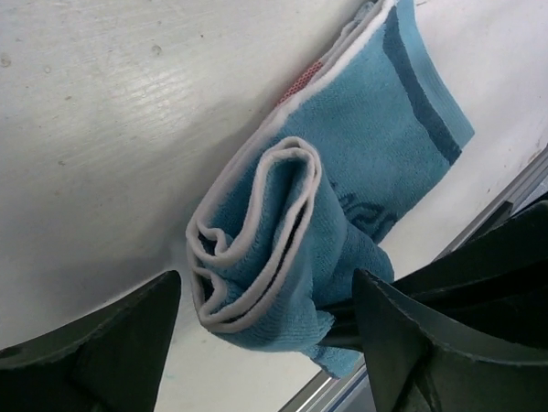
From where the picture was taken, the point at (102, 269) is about 139 mm away.
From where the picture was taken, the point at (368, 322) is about 122 mm away.
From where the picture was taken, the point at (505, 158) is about 419 mm away.
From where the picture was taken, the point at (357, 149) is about 186 mm away.
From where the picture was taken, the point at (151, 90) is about 124 mm away.
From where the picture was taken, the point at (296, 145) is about 144 mm away.
